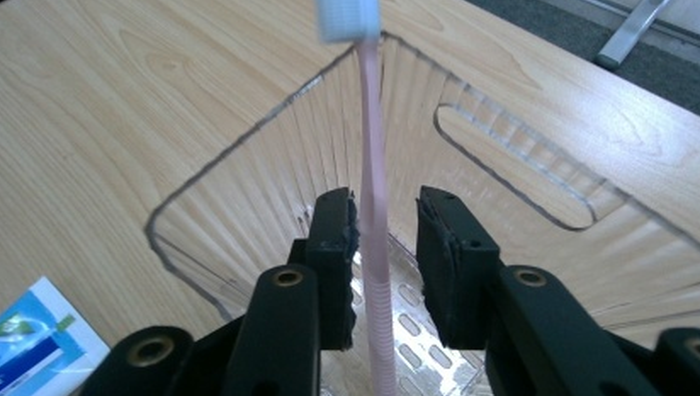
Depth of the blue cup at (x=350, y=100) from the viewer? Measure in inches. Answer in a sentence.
I don't see a blue cup.
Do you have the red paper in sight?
No
what is the distance from camera to the surface at (x=451, y=62) minus the distance to the holder at (x=250, y=204)
Measure in inches. Answer in a sentence.
Behind the holder at (x=250, y=204), at a greater camera distance, sits the surface at (x=451, y=62), by 1.9 inches.
So how far away from us is the surface at (x=522, y=310) in this picture? Measure in inches. Answer in a sentence.
The surface at (x=522, y=310) appears at a camera distance of 2.4 inches.
how far away is the surface at (x=393, y=65) from the camera in this shot
Measure in inches. Answer in a sentence.
Seen from the camera, the surface at (x=393, y=65) lies at a depth of 10.4 inches.
